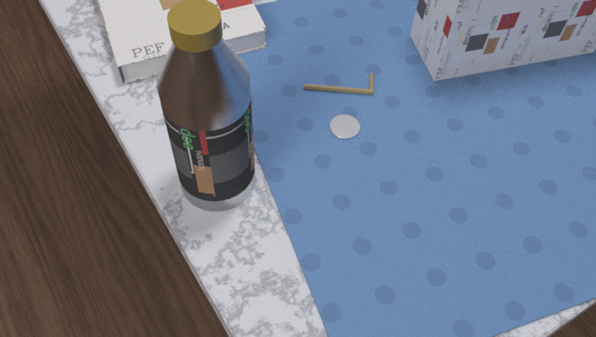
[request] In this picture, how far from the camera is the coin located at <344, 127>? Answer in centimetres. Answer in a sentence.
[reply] Looking through the camera, the coin located at <344, 127> is about 49.4 cm away.
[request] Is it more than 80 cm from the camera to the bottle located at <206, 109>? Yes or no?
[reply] No
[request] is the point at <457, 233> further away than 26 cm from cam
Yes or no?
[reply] Yes
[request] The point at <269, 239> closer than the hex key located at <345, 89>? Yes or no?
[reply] Yes
